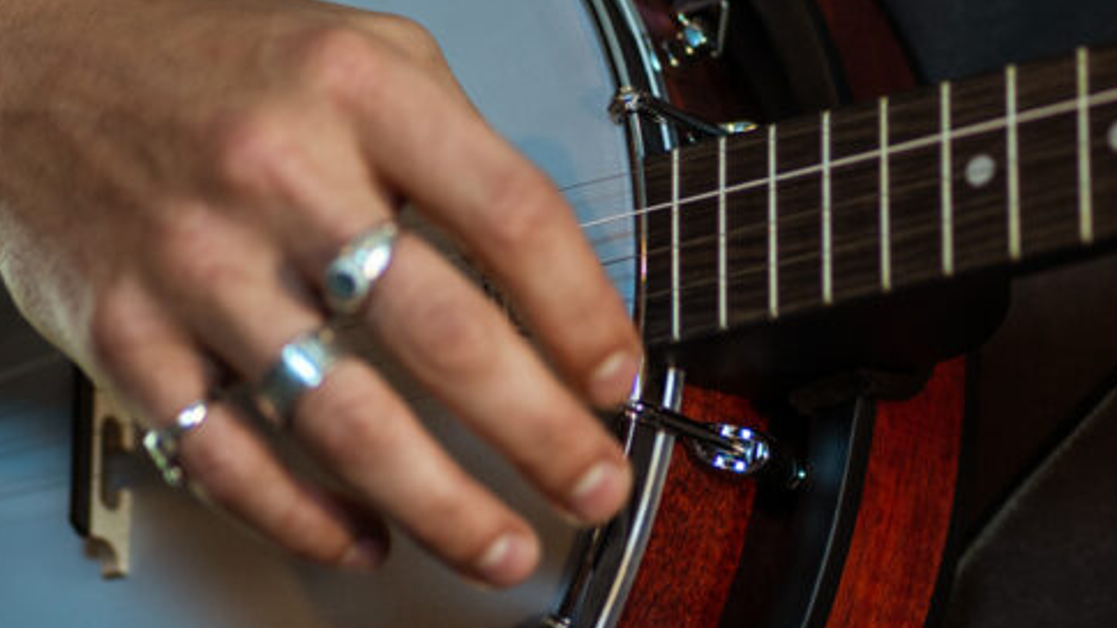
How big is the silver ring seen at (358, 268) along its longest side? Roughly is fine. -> 1 inch or so.
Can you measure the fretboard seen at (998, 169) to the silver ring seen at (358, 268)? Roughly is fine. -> Looks like 6 inches.
